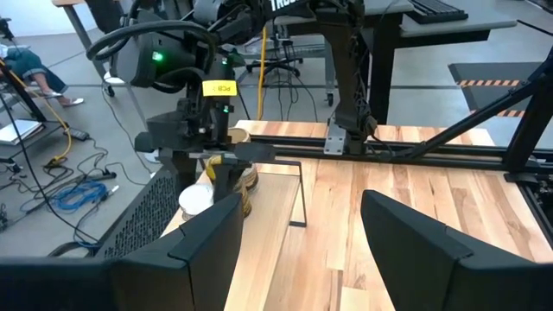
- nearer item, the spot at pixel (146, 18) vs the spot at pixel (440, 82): the spot at pixel (146, 18)
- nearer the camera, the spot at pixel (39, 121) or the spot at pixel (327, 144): the spot at pixel (327, 144)
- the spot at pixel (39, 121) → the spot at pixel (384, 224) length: 3294 millimeters
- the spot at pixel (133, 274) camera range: 40 millimeters
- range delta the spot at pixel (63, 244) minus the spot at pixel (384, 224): 1463 millimeters
